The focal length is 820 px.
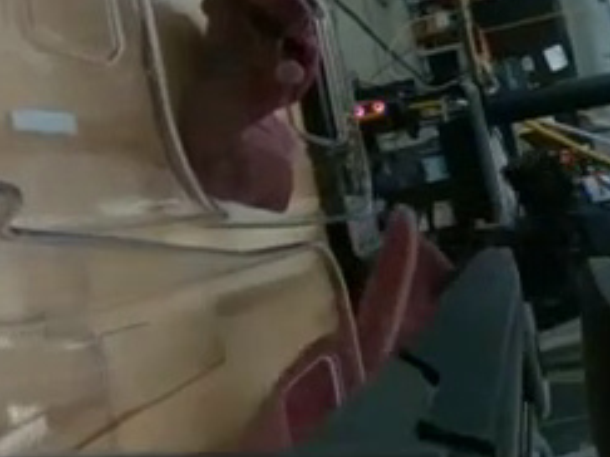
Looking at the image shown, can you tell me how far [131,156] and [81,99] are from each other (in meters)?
0.041

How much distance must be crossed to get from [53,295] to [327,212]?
1.506 ft

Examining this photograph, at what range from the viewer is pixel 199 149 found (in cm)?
50.7

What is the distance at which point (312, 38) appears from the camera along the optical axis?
50.7cm

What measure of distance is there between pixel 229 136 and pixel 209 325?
119 millimetres

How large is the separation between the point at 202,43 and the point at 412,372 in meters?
0.477

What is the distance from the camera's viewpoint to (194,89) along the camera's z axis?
514mm

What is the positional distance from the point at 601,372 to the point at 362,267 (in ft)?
2.342

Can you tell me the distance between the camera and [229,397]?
1.477 ft

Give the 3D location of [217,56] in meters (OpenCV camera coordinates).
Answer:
(-0.052, -0.107, 0.520)

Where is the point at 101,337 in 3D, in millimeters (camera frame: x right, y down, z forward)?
(-76, 41, 345)

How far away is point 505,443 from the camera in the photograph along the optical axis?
6.8 centimetres

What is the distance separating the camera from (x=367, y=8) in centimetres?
475.2

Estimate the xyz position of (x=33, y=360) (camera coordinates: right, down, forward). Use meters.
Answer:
(-0.088, 0.043, 0.305)

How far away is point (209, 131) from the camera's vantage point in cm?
50.7

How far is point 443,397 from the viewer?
2.66 inches

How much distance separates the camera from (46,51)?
1.183ft
